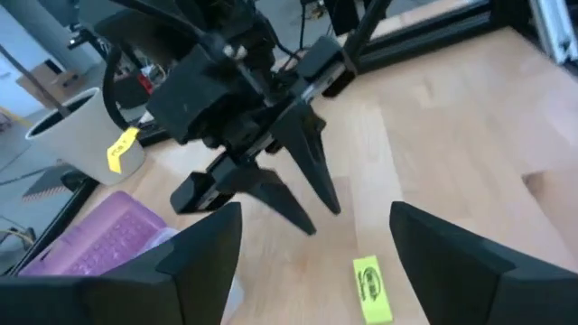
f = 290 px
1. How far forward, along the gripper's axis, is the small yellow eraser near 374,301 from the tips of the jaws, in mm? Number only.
73
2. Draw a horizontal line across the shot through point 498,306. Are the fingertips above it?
yes
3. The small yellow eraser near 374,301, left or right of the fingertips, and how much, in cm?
right by 5.2
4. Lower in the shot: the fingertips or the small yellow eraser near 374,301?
the small yellow eraser near 374,301
